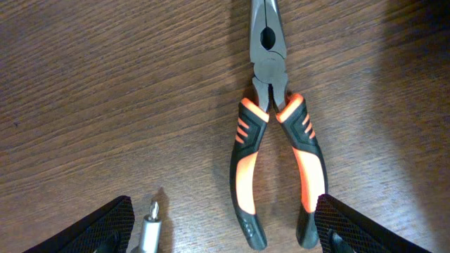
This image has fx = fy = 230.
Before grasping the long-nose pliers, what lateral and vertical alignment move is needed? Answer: Right by 2.3 cm, up by 5.7 cm.
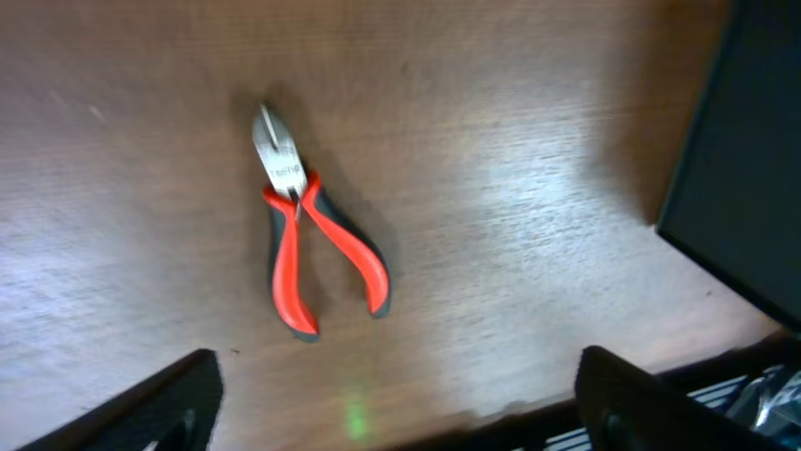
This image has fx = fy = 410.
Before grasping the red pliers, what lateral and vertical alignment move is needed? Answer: Left by 3.8 cm, up by 1.7 cm.
